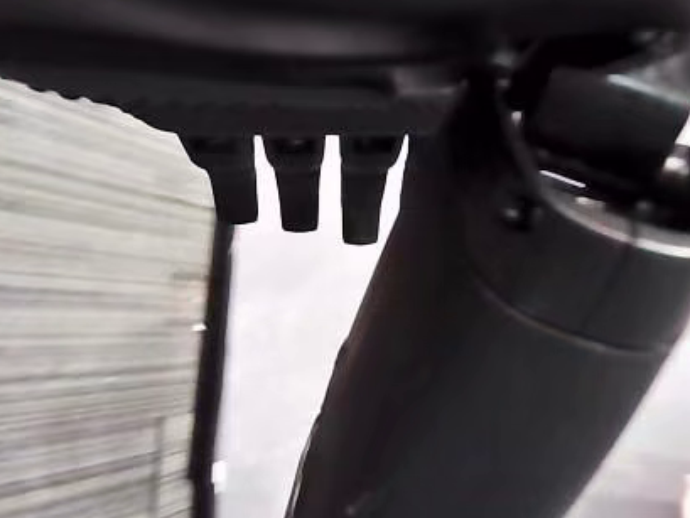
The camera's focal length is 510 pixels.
**Estimate how far from the lens the spot at (387, 415) is.
(1) 8.8 cm (2) 19.6 cm (3) 13.1 cm (4) 5.9 cm**
1

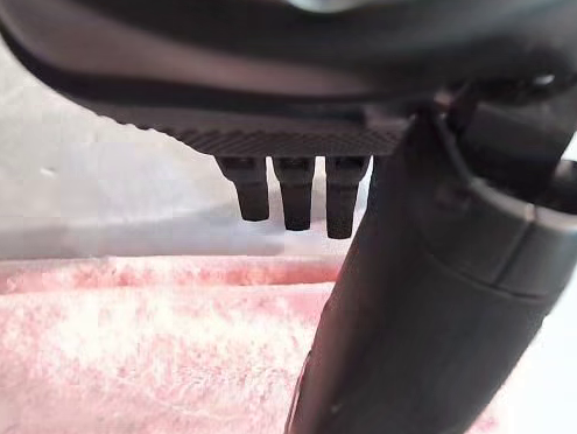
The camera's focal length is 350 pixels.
**Estimate how far from the lens the spot at (558, 110) is.
(1) 2.7 cm (2) 13.6 cm (3) 4.6 cm (4) 7.9 cm**
3

